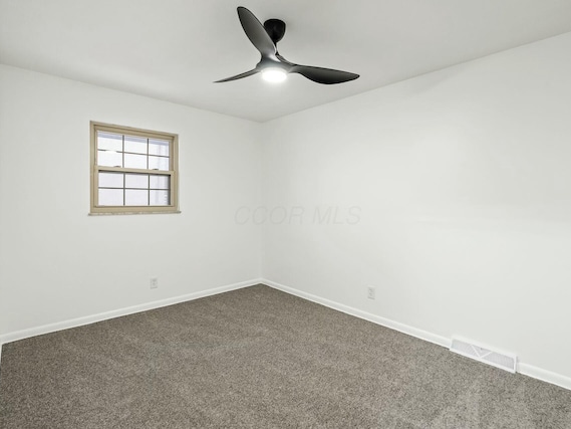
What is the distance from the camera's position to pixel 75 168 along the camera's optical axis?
3412 mm

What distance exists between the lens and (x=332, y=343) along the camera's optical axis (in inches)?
120

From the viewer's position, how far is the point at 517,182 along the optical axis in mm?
2522

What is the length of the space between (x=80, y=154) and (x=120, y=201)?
65 cm

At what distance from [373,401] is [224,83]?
10.0ft

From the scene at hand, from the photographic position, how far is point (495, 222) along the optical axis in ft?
8.72

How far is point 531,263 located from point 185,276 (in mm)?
3642

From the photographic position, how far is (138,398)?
7.36ft

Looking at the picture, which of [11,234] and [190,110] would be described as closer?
[11,234]

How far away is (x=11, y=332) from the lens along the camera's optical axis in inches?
122

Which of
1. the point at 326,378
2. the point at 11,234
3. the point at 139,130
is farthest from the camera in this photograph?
the point at 139,130

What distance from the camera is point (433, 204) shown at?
10.0 feet

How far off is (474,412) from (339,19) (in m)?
2.66

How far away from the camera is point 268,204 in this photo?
4938 mm

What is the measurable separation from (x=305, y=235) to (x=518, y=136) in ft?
8.42

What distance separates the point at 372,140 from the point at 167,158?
248cm

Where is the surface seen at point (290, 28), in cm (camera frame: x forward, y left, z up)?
(228, -4, 127)

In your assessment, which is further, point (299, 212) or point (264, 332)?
point (299, 212)

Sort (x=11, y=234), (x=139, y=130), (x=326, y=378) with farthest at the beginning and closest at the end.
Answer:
(x=139, y=130), (x=11, y=234), (x=326, y=378)

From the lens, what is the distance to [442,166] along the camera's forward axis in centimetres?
298

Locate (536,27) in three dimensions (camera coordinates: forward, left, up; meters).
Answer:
(2.20, -1.70, 1.26)

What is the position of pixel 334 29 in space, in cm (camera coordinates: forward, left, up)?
(229, -34, 127)

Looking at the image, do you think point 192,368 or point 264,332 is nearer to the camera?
point 192,368
